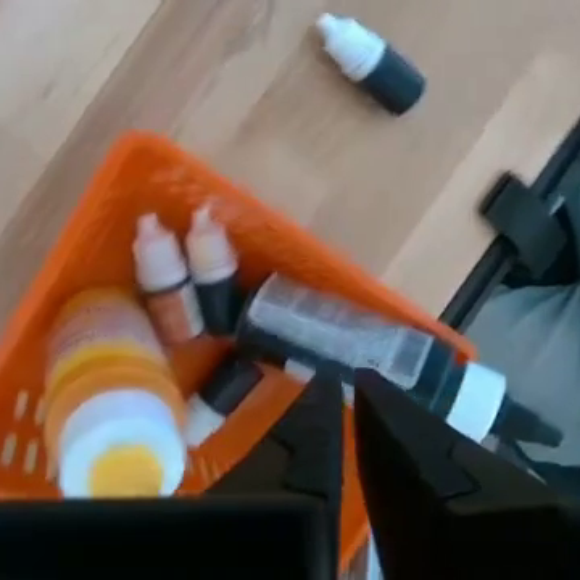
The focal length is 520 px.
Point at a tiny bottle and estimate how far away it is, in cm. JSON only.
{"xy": [163, 276], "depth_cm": 16.8}
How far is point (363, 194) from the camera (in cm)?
22.8
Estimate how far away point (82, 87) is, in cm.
17.4
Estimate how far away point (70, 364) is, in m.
0.133
